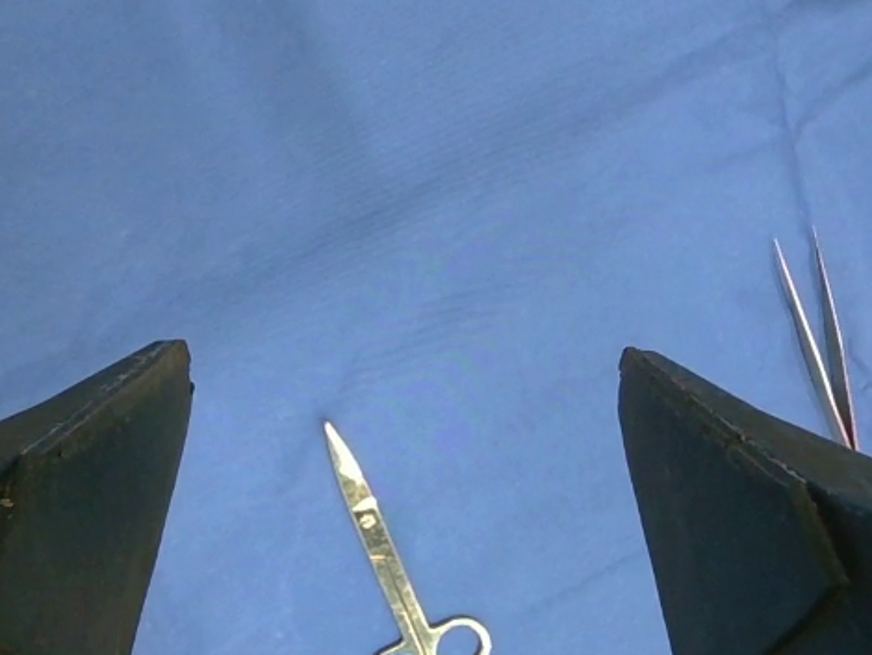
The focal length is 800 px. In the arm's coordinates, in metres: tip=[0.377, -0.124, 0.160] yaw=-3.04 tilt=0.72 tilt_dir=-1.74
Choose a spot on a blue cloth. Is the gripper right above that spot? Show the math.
Blue cloth: at (373, 101)
Where the gripper would land: (316, 244)
Gap right in the picture ≈ 0.020 m
Gap up in the picture ≈ 0.049 m
Picture right, in the arm's axes = (cos(yaw), sin(yaw)) = (cos(-3.04), sin(-3.04)) = (-0.995, -0.101)
Picture up, in the arm's axes = (-sin(yaw), cos(yaw)) = (0.101, -0.995)
Move = gap right × picture right + gap up × picture up = 0.020 × (-0.995, -0.101) + 0.049 × (0.101, -0.995) = (-0.015, -0.051) m
New position = tip + move = (0.377, -0.124) + (-0.015, -0.051) = (0.362, -0.175) m
Distance to move = √((-0.015)² + (-0.051)²) = 0.053 m
Lined up (within 0.02 m)? 0.053 ≥ 0.02, so no
